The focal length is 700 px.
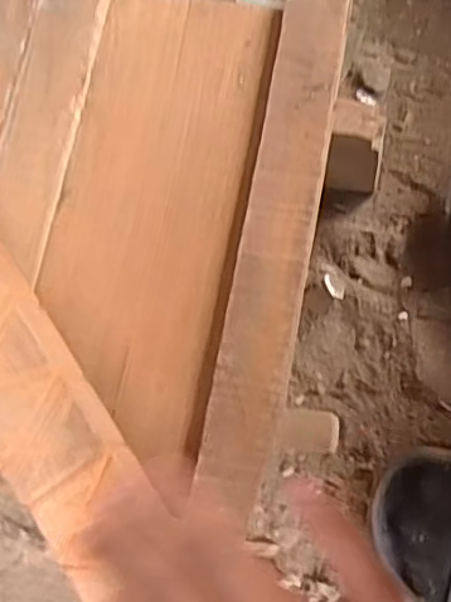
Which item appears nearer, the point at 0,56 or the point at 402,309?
the point at 0,56

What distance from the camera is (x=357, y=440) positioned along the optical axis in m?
0.507

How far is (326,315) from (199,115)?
178 millimetres

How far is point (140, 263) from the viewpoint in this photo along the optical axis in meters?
0.437

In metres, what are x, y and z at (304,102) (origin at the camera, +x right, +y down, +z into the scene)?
(0.049, -0.122, 0.426)

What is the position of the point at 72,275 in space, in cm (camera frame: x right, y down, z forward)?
(-9.2, -1.6, 43.8)

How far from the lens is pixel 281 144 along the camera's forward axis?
425 mm

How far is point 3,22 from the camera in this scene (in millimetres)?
464

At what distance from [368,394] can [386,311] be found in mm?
63

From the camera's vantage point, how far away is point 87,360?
16.45 inches

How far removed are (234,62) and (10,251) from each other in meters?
0.184

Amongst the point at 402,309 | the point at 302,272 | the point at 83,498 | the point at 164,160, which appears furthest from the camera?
the point at 402,309

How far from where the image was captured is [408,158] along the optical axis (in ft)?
1.779

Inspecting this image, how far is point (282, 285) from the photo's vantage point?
0.405m

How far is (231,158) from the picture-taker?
1.436 feet

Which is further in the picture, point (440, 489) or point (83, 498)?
point (440, 489)

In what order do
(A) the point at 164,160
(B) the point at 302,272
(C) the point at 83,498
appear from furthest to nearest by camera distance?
(A) the point at 164,160 → (B) the point at 302,272 → (C) the point at 83,498

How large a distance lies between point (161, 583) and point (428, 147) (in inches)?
15.68

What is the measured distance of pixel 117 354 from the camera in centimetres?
42.0

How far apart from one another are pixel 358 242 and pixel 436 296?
72 mm

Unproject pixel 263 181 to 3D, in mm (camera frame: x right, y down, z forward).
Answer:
(24, -72, 422)

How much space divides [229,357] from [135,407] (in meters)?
0.060
